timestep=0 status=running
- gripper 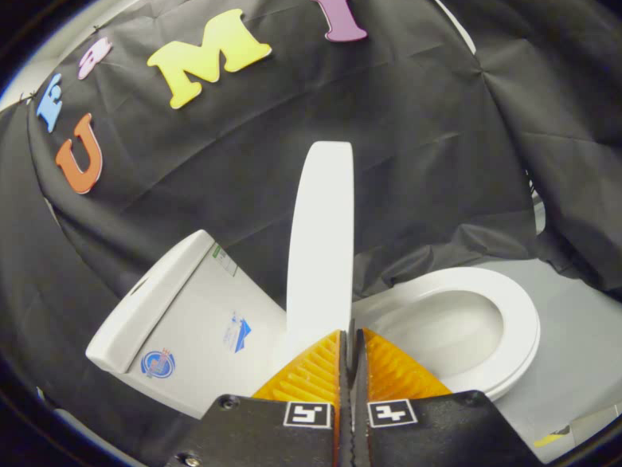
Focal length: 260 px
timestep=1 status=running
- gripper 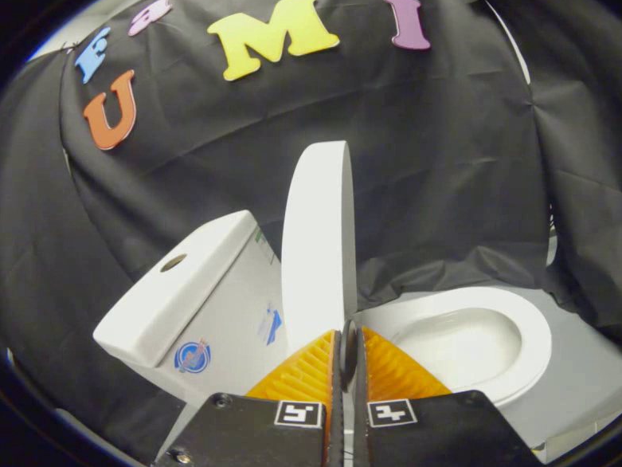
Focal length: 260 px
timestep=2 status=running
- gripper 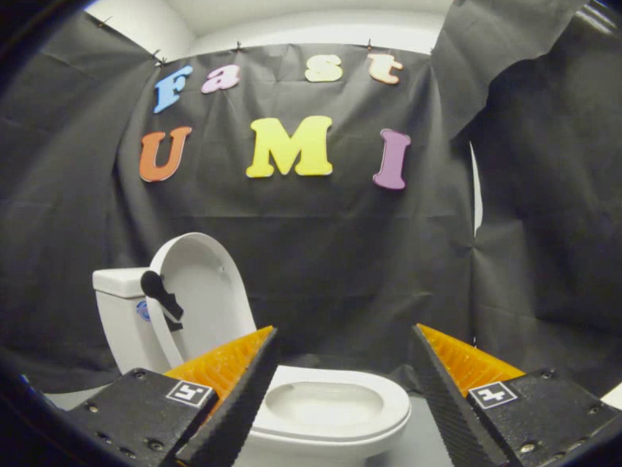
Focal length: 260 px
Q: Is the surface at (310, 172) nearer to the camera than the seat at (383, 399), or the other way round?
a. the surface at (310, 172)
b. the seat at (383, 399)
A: b
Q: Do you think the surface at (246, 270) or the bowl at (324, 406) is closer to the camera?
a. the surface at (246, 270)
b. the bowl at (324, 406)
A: b
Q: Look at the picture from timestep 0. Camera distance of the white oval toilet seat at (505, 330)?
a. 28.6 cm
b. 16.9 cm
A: a
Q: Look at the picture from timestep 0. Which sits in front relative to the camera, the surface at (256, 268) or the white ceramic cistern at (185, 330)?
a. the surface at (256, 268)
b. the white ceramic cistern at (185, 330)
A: b
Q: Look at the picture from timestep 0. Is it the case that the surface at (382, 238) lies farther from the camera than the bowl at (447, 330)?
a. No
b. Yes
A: b
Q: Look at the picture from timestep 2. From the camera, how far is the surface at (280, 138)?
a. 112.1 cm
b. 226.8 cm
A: a
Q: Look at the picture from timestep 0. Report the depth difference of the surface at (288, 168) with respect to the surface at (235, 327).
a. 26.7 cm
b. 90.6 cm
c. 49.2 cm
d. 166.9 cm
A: c
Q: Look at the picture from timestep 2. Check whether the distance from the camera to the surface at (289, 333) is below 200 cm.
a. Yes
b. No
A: a
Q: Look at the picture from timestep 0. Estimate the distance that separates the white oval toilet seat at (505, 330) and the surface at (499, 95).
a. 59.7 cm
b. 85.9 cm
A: b
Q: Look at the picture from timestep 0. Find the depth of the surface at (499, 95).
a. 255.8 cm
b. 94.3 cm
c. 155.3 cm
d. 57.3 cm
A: d
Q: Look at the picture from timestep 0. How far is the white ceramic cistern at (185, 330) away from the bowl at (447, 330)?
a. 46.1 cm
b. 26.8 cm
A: a
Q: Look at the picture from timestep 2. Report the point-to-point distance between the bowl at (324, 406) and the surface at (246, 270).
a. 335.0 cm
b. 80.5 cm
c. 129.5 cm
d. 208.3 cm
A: b
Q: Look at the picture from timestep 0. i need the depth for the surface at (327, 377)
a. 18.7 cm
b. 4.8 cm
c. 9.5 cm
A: c
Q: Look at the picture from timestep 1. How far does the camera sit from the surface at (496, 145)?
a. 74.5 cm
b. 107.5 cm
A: a
